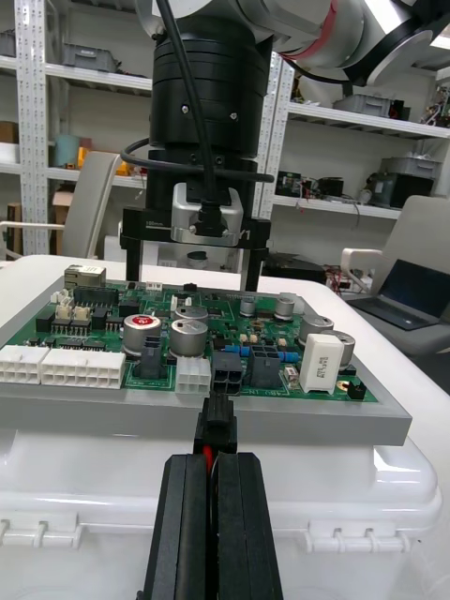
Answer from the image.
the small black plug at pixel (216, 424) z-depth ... 11.4 cm.
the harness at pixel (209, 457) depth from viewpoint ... 10.8 cm.
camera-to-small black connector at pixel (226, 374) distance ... 15.6 cm.
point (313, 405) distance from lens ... 15.5 cm.
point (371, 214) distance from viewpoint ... 259.5 cm.
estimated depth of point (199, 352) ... 18.3 cm.
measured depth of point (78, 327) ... 20.0 cm.
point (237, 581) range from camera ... 7.3 cm.
